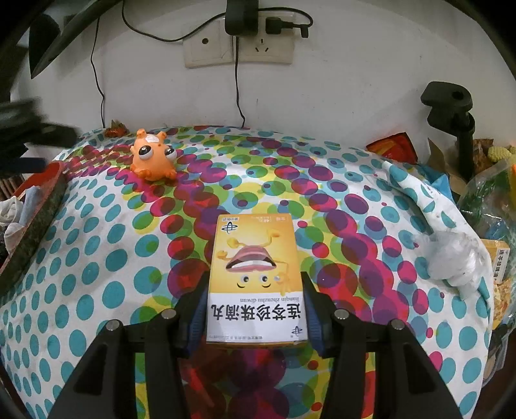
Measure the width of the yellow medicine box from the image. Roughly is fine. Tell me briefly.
5 cm wide.
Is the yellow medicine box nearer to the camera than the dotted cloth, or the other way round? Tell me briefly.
That would be the yellow medicine box.
